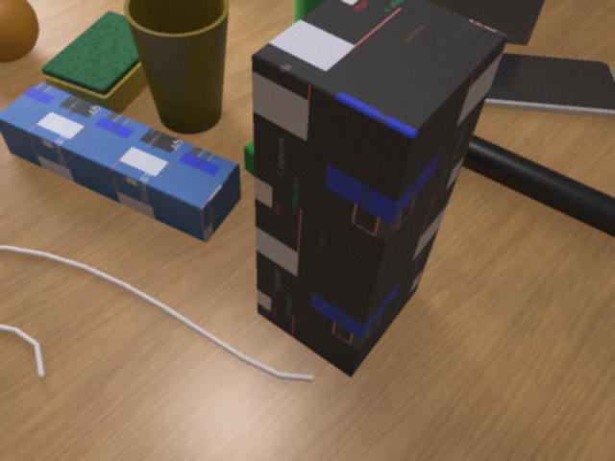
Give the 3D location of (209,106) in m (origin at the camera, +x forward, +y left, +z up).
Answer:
(0.457, 0.073, 0.093)

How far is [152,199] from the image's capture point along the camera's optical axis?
401 mm

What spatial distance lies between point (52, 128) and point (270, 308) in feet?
0.659

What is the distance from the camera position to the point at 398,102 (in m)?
0.215

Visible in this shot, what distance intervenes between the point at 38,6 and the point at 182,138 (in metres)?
0.228

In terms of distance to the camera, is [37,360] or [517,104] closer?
[37,360]

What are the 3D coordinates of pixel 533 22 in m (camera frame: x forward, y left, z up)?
(0.550, -0.204, 0.188)

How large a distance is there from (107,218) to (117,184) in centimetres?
2.6

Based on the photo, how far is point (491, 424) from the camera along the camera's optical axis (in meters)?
0.343

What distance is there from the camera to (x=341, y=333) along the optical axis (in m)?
0.327

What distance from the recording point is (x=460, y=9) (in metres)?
0.549

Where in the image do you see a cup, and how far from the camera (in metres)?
(182, 59), 0.408 metres

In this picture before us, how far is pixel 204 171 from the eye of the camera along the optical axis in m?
0.402

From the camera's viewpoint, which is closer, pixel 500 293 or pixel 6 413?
pixel 6 413

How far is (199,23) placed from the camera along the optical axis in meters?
0.454

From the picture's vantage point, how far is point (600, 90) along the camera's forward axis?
0.521m

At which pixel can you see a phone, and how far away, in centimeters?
(553, 85), 52.2 centimeters

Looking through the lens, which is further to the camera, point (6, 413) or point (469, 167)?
point (469, 167)

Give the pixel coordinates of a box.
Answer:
(122, 159)

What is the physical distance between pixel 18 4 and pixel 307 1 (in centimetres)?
23.7
